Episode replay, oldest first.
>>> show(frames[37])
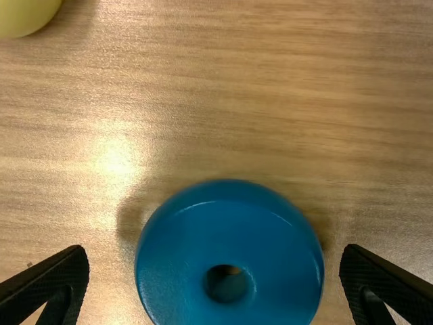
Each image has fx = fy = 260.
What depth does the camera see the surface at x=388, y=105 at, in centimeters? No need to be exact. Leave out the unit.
9
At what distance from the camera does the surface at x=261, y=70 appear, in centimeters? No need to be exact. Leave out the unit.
9
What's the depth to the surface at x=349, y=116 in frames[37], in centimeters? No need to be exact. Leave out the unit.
9
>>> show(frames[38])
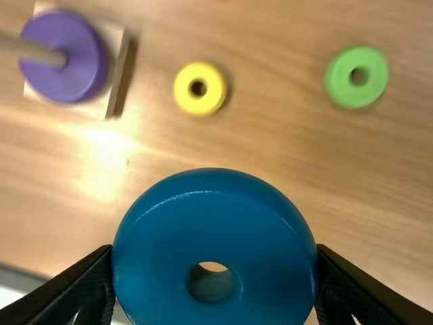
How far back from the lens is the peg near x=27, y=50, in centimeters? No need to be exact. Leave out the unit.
18
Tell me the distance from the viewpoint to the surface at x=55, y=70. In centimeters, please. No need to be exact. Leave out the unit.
22
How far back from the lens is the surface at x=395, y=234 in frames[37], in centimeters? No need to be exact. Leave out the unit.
10
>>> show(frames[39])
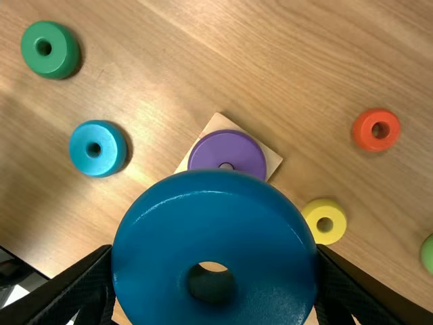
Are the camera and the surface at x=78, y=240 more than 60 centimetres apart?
no
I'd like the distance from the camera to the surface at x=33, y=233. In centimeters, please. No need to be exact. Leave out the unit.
32
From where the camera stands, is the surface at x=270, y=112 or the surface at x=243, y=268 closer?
surface at x=243, y=268
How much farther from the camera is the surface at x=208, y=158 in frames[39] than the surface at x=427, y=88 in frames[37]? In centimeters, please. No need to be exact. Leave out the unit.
16
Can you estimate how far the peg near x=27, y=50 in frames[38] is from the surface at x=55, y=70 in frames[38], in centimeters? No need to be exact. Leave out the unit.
4
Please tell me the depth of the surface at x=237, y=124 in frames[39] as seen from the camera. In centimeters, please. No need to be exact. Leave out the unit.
28
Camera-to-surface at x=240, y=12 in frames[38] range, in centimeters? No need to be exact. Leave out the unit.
24
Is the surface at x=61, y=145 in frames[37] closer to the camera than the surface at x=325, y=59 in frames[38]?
yes
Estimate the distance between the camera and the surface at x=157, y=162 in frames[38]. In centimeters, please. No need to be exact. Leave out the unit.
27
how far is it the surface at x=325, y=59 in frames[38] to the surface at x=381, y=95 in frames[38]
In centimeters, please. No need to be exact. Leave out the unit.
6
